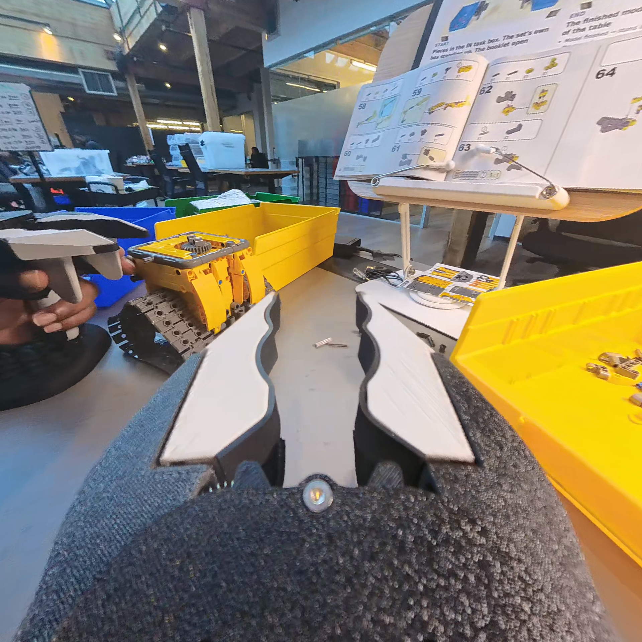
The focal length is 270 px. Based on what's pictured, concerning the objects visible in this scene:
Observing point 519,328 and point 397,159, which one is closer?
point 519,328

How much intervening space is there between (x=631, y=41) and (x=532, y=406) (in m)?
0.316

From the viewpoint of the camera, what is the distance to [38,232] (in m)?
0.194

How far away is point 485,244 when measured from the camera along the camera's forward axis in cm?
314.9

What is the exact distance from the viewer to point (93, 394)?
0.846 ft

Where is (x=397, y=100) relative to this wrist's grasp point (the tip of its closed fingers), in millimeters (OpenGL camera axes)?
(100, 273, -198)

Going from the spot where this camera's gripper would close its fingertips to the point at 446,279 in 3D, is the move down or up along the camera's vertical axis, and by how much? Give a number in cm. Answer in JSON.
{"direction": "up", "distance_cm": 6.2}

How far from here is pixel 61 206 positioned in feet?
7.403

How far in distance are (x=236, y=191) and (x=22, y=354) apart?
0.613 m

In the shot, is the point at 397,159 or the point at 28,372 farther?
the point at 397,159

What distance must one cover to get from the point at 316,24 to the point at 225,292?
5.617m

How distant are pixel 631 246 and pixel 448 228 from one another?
258.7cm

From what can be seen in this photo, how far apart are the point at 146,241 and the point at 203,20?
5695 mm

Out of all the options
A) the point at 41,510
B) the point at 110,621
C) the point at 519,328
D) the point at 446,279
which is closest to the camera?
the point at 110,621

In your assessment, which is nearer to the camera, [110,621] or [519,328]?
[110,621]

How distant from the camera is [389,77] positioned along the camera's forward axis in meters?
0.373

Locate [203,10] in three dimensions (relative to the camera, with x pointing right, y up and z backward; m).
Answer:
(-1.724, 4.549, -3.951)

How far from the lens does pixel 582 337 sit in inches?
10.76

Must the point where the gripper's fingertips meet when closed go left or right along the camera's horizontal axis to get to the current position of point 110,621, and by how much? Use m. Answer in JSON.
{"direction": "left", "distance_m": 0.030}

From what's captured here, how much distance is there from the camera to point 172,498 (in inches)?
2.15

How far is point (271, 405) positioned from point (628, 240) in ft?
7.681

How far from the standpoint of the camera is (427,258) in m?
2.732

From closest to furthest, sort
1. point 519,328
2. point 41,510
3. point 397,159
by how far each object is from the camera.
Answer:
point 41,510 < point 519,328 < point 397,159

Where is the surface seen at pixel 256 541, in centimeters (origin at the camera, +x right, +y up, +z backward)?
(-1.1, -3.7, -4.5)

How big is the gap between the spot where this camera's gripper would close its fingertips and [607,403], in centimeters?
28.0

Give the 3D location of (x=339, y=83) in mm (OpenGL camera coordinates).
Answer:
(335, 4366, -4957)

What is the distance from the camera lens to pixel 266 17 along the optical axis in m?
4.434
